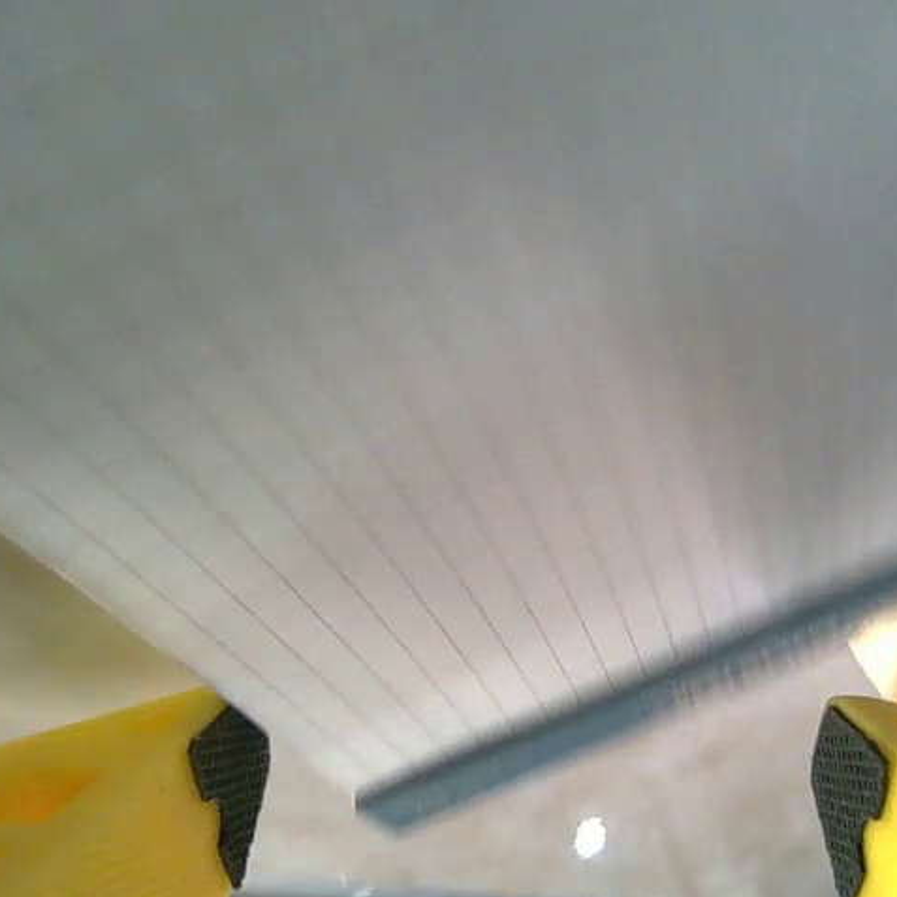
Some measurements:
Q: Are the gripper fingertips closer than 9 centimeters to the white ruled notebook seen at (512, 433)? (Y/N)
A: Y.
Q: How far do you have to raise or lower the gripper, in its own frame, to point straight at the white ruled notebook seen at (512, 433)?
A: Up: 3.7 centimeters.
